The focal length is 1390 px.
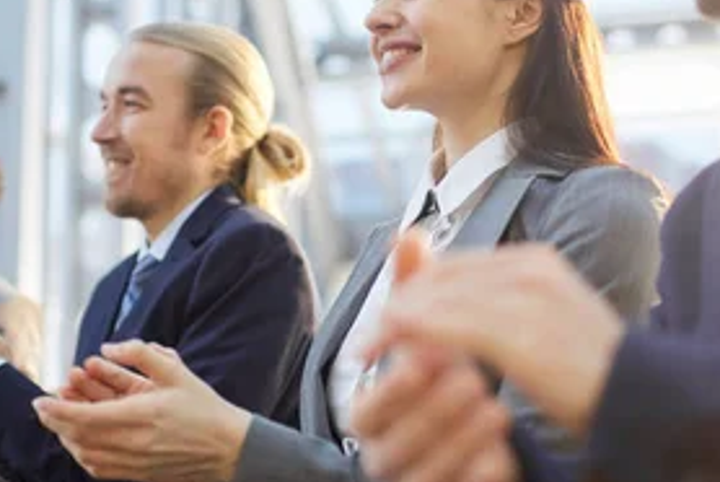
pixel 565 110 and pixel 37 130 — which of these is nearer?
pixel 565 110

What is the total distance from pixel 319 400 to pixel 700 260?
657mm

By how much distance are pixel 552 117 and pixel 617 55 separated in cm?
784

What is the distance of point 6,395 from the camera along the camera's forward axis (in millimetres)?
1873

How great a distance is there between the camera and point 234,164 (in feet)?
8.31

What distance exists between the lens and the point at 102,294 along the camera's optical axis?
2.43m

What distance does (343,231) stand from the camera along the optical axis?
10475mm

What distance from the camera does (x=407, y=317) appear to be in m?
0.83

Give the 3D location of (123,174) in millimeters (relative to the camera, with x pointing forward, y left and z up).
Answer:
(2459, 424, 118)

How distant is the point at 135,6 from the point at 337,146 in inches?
147

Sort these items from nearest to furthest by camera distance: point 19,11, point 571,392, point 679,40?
point 571,392, point 19,11, point 679,40

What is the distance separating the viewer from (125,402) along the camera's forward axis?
141cm

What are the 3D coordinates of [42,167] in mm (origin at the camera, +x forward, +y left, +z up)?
(5865, 1361, 316)

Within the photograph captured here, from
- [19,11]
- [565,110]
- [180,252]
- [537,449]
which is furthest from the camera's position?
[19,11]

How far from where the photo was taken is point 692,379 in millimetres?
818

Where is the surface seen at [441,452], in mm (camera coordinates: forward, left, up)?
(857, -49, -129)

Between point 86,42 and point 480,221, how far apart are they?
5.12 meters

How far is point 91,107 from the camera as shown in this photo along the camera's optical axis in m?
6.52

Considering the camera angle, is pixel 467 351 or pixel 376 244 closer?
pixel 467 351

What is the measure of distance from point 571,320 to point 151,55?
1778 mm

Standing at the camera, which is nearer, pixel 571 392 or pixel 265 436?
pixel 571 392

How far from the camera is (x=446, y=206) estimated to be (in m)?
1.82

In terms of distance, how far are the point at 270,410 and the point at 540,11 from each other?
0.73 meters
